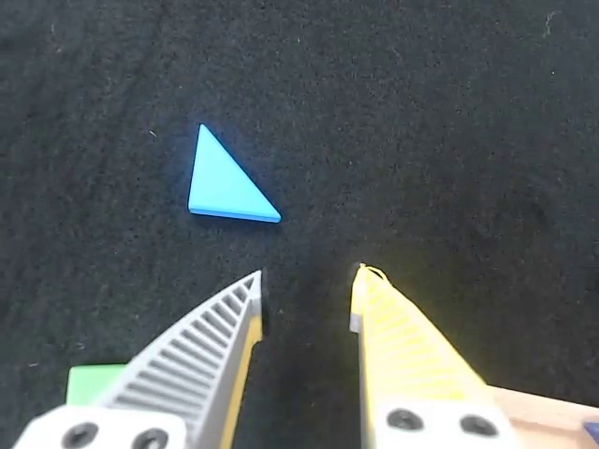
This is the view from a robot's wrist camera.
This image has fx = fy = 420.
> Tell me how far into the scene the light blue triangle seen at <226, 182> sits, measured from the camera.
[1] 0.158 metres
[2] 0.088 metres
1
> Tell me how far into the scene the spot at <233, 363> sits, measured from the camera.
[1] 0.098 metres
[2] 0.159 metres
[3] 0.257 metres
1
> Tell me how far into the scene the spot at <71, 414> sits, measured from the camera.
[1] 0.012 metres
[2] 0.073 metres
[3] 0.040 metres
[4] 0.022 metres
2
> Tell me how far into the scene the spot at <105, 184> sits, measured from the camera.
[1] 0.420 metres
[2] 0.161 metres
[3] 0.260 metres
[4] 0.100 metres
2
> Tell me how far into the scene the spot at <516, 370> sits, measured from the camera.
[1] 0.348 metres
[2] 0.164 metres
2
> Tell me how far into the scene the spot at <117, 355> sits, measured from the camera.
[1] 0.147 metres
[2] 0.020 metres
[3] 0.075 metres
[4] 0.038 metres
1
